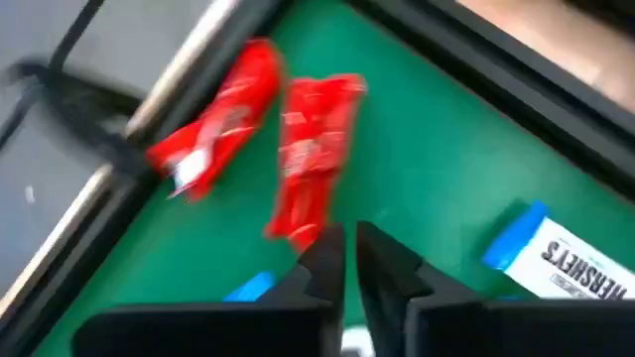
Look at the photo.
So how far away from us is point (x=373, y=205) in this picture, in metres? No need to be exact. 0.16 metres.
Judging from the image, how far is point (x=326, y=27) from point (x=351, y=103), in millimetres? 51 millimetres.
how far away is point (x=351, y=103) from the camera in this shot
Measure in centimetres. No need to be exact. 15 centimetres.
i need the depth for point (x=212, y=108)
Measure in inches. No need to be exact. 6 inches.
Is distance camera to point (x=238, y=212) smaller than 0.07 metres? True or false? False.
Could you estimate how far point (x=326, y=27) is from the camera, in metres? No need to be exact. 0.17 metres.
